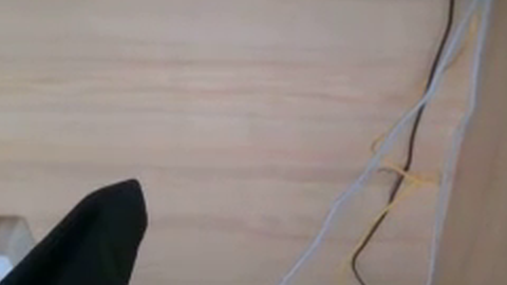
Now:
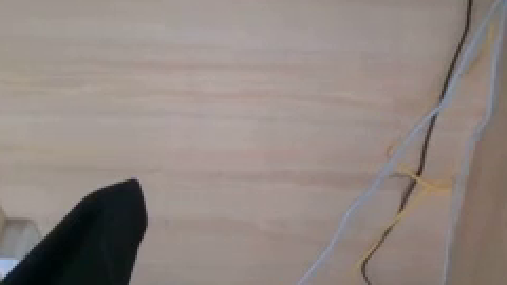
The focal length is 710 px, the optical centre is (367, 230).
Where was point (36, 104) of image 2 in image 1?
[24, 101]
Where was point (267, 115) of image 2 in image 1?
[254, 110]
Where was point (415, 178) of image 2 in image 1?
[402, 173]
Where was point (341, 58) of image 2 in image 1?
[326, 53]
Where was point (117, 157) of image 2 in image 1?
[106, 154]
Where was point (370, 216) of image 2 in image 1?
[358, 211]
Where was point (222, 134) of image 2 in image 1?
[210, 130]
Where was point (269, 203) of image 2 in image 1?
[257, 199]
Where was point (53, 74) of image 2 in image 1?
[41, 71]
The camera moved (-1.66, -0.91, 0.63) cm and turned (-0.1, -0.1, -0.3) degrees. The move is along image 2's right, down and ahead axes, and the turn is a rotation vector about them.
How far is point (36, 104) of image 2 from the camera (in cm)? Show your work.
In image 1: (24, 101)
Lens distortion: small
Without the rotation = (24, 101) rotated by (0.1, 0.1, 0.3) degrees = (26, 98)
Disparity in x = 26 - 36 = -10 px
Pixels from centre = 26 - 367 = -341 px
Depth = (focal length * move right - pixels from centre * move ahead) / disparity = (710 * (-1.66) - (-341) * 0.63) / (-10) = (-1178.6 - (-214.83)) / (-10) = -963.77 / (-10) = 96.4 cm
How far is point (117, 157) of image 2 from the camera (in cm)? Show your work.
In image 1: (106, 154)
Lens distortion: small
Without the rotation = (106, 154) rotated by (0.1, 0.1, 0.3) degrees = (108, 151)
Disparity in x = 108 - 117 = -9 px, too small to triangulate
Estimated depth: about 103.9 cm
